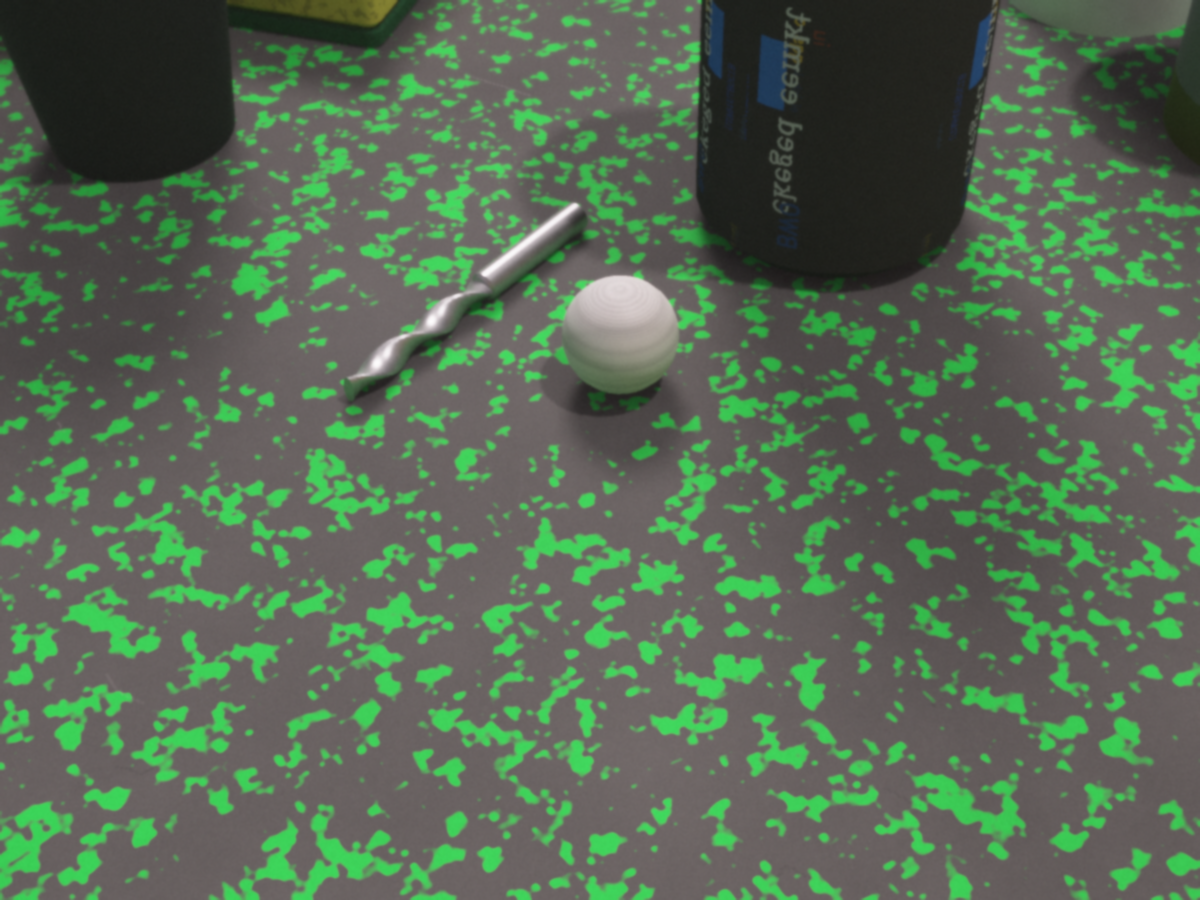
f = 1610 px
### Measure how far the ball @ (620, 334) and the spot at pixel (685, 122) are from each other. In centimeters, please.
11.5

### How far off is the spot at pixel (685, 122) from whoever took this picture in centimeters?
43.2

### What's the 3D distance the spot at pixel (467, 574) to the spot at pixel (616, 127) in centimeters?
16.1

### Please report the distance between the lens and the spot at pixel (467, 574). In centimeters, please.
31.9

